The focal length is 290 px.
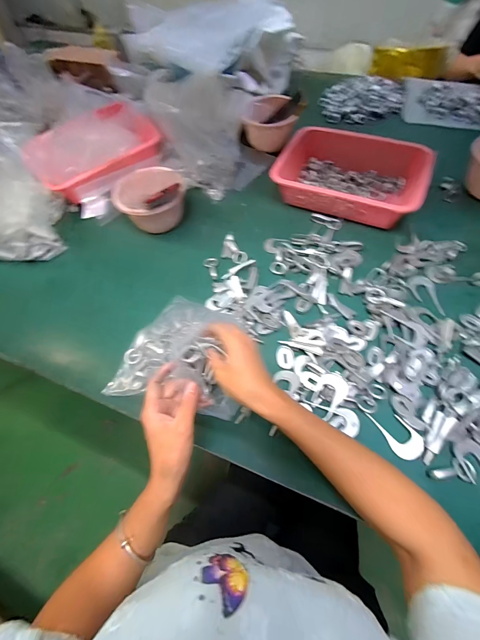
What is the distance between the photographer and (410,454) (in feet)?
1.34

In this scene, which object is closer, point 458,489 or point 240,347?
point 240,347

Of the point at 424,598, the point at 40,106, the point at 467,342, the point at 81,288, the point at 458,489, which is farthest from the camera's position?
the point at 40,106

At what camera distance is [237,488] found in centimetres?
55.6

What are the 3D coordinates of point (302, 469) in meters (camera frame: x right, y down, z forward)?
(0.091, 0.217, 0.428)

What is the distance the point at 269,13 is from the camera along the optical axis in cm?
75.9

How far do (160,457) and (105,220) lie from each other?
583 mm

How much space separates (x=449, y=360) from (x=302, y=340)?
231mm

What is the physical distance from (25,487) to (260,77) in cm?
166.1

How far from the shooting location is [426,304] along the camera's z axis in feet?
1.73

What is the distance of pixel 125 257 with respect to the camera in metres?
0.64

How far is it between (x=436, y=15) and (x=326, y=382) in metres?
1.98

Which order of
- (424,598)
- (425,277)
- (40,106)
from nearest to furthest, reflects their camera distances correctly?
(424,598)
(425,277)
(40,106)

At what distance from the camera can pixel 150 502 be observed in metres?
0.32

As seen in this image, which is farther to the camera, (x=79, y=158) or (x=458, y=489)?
(x=79, y=158)

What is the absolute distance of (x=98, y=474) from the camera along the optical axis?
1.09 meters

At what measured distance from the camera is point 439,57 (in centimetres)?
123.4

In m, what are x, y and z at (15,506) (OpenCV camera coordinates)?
(-0.878, 0.729, 1.150)

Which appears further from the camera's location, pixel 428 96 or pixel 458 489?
pixel 428 96

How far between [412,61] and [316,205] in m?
1.21

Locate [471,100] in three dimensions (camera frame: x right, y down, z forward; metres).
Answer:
(0.658, -0.626, 0.839)

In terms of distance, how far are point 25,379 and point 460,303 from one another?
159.8cm

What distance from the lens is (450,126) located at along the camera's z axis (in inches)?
32.13
